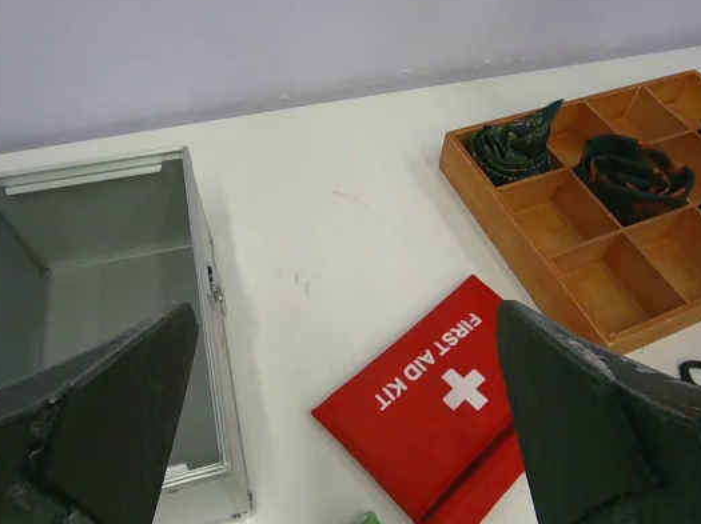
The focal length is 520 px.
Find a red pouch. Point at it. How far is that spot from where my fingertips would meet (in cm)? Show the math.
Where the fingertips would meet: pixel (342, 313), depth ≈ 14.9 cm
Red pouch: pixel (425, 419), depth ≈ 37.7 cm
Forward = object depth - fingertip depth = 37.7 - 14.9 = 22.8 cm
Right of the fingertips ≈ 5.6 cm
Down from the fingertips ≈ 10.7 cm
Distance = √(forward² + right² + down²) = √(22.8² + 5.6² + 10.7²) = 25.8 cm
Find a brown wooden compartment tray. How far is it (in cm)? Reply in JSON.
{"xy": [626, 287], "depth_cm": 47.4}
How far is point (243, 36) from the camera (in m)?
0.55
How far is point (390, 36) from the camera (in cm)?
60.2
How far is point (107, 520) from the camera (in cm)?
9.4
